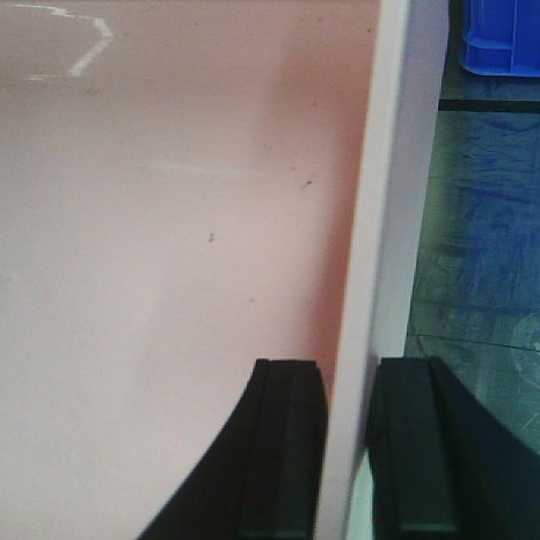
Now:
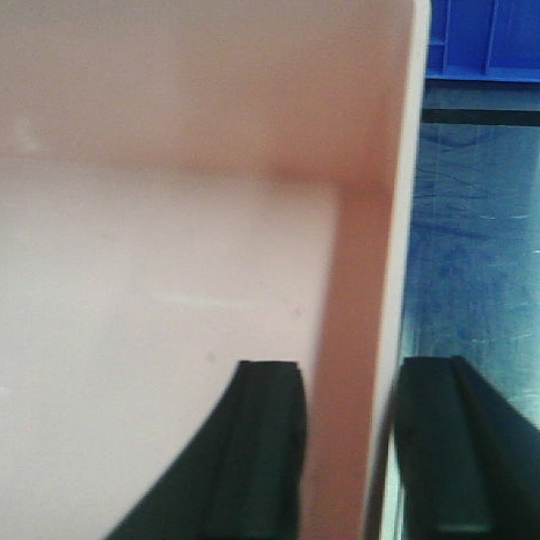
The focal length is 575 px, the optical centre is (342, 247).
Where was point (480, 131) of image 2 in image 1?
[537, 119]
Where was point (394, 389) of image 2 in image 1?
on the gripper
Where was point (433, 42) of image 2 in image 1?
[502, 46]
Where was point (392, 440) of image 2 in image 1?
on the gripper
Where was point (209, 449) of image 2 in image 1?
on the gripper
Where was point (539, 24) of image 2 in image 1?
out of view
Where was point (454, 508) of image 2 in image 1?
on the gripper
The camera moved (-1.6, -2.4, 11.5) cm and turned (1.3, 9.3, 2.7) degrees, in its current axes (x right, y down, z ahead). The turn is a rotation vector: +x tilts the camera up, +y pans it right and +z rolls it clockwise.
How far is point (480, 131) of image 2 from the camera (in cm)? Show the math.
In image 1: (537, 119)
Lens distortion: small
With the camera's turn undone = (537, 119) rotated by (-1.3, -9.3, -2.7) degrees = (431, 131)
Disparity in x = 431 - 480 = -49 px
Pixels from centre = 431 - 342 = 89 px
Depth = (focal length * move right - pixels from centre * move ahead) / disparity = (575 * (-1.6) - 89 * 11.5) / (-49) = (-920 - 1023.5) / (-49) = -1943.5 / (-49) = 39.7 cm
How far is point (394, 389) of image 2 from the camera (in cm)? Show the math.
In image 1: it moves with the camera, so can't triangulate
Depth: about 11.0 cm
